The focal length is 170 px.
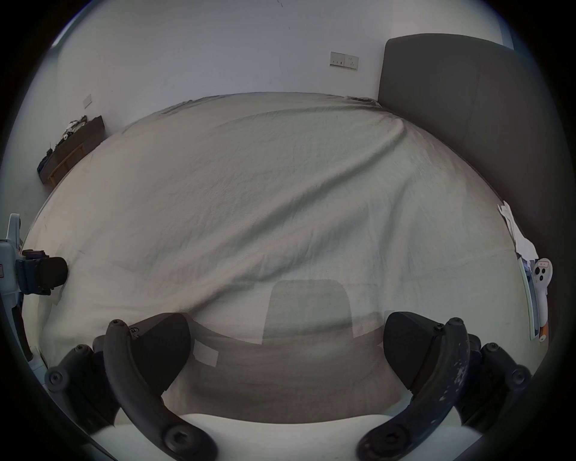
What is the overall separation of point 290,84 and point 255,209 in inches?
43.14

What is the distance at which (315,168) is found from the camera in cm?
18.2

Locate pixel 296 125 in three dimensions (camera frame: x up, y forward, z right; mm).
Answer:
(205, 290, 16)

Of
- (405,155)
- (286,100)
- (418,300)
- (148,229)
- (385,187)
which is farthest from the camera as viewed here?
(286,100)

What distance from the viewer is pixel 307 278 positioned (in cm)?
10.6

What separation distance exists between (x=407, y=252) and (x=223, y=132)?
0.336 m

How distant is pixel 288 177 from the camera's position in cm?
16.9

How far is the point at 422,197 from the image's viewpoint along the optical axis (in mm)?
160

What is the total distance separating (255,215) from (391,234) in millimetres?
122

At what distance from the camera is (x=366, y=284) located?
0.115 metres

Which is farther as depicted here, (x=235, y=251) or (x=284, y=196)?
(x=284, y=196)

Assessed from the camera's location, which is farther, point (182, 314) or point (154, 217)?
point (154, 217)

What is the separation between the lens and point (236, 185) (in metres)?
0.160

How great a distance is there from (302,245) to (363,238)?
0.052 metres

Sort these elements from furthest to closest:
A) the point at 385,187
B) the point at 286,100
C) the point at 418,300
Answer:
the point at 286,100, the point at 385,187, the point at 418,300

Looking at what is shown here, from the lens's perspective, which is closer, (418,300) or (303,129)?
(418,300)

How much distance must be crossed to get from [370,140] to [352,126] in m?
0.080

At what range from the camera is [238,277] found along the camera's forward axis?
102 millimetres

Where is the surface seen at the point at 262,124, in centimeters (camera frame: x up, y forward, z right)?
(21.4, 29.5, -5.2)

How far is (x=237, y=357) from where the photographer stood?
0.084 m

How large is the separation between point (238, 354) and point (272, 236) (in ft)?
0.278

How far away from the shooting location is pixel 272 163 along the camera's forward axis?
0.617ft

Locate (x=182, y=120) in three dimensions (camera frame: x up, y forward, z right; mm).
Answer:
(351, 400, -335)
